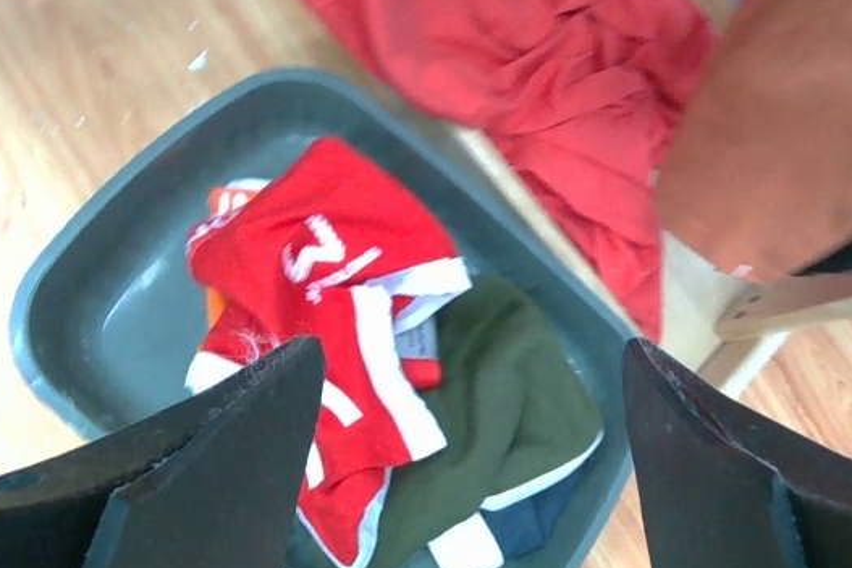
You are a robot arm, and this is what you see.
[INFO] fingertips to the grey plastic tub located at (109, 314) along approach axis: 167 mm.
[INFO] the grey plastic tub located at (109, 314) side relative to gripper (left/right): Left.
